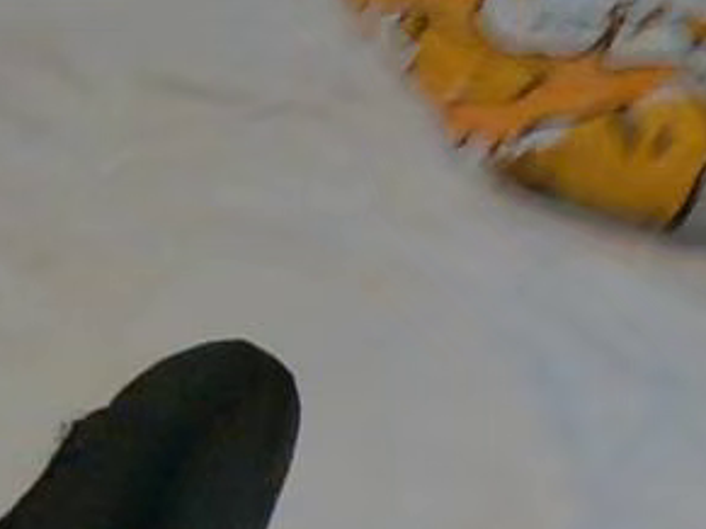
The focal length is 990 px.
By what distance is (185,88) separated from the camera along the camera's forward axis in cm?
70.1

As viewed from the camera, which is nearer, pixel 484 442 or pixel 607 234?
pixel 484 442

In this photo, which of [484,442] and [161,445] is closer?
[161,445]

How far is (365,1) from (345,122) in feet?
0.737

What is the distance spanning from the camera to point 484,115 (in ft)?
1.971

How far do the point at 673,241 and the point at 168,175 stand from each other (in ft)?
0.936

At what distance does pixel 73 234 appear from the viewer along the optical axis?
1.789 feet

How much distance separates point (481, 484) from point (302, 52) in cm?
45.9

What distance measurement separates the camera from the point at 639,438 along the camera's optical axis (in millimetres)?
365

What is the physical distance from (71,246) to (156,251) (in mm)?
45

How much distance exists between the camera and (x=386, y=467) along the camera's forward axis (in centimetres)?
36.9

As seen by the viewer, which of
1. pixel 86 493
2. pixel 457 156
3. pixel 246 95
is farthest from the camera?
pixel 246 95

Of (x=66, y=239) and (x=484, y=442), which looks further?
(x=66, y=239)

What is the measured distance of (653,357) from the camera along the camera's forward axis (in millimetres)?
405

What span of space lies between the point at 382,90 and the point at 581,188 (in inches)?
8.33

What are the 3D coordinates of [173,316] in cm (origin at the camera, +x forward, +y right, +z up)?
(47.0, -7.9, -2.4)

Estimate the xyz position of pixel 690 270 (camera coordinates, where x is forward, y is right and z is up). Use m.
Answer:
(0.456, 0.159, -0.003)

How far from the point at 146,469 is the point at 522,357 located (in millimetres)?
349

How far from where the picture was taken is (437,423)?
1.266 feet

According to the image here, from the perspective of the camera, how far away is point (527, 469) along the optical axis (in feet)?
1.177

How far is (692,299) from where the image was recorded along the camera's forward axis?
0.437 metres

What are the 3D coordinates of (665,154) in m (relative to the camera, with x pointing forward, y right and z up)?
(0.466, 0.150, 0.053)

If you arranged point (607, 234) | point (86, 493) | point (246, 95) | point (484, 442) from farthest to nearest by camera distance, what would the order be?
point (246, 95), point (607, 234), point (484, 442), point (86, 493)
